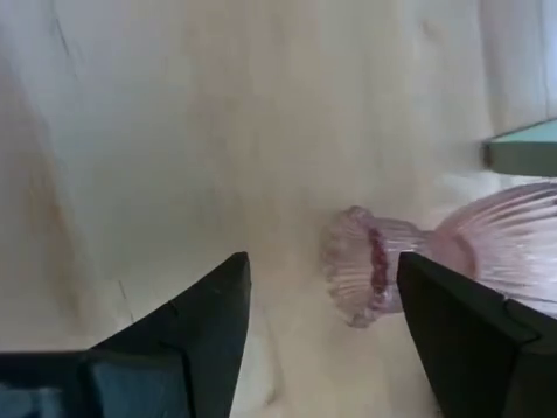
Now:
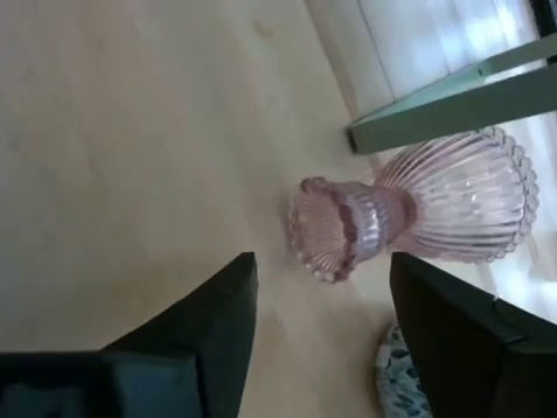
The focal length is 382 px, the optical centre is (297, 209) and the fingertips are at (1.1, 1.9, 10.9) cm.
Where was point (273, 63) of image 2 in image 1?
[429, 65]
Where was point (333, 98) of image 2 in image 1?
[478, 108]
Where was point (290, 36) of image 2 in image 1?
[453, 37]
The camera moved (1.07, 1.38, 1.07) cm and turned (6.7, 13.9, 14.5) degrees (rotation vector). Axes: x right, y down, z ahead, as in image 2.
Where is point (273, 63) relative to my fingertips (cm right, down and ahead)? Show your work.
Match in image 1: (429, 65)
Lens distortion: small
With the camera's turn undone = (429, 65) rotated by (-6.7, -13.9, -14.5) degrees = (298, 104)
Disparity in y = 104 − 63 = 41 px
Pixels from centre = 104 − 209 = -105 px
Depth = (focal length × move down − pixels from centre × move ahead) ÷ disparity = (382 × 1.38 − (-105) × 1.07) ÷ 41 = (527.16 − (-112.35)) ÷ 41 = 639.51 ÷ 41 = 15.6 cm
Right of the camera = (x − centre x) × depth ÷ focal length = (273 − 297) × 15.6 ÷ 382 = -1.0 cm
Down from the camera = (y − centre y) × depth ÷ focal length = (63 − 209) × 15.6 ÷ 382 = -6.0 cm
Offset = (right, down, depth) − fingertips = (-1.0, -6.0, 15.6) − (1.1, 1.9, 10.9) = (-2.1, -7.9, 4.7) cm
Is that point where the fingertips would close? no
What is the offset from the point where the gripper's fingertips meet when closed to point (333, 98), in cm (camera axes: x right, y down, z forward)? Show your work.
Match in image 1: (478, 108)
Lens distortion: small
With the camera's turn undone = (478, 108) rotated by (-6.7, -13.9, -14.5) degrees = (350, 133)
Disparity in y = 133 − 98 = 35 px
Pixels from centre = 133 − 209 = -76 px
Depth = (focal length × move down − pixels from centre × move ahead) ÷ disparity = (382 × 1.38 − (-76) × 1.07) ÷ 35 = (527.16 − (-81.32)) ÷ 35 = 608.48 ÷ 35 = 17.4 cm
Right of the camera = (x − centre x) × depth ÷ focal length = (333 − 297) × 17.4 ÷ 382 = 1.6 cm
Down from the camera = (y − centre y) × depth ÷ focal length = (98 − 209) × 17.4 ÷ 382 = -5.1 cm
Offset = (right, down, depth) − fingertips = (1.6, -5.1, 17.4) − (1.1, 1.9, 10.9) = (0.5, -7.0, 6.5) cm
Is that point where the fingertips would close? no
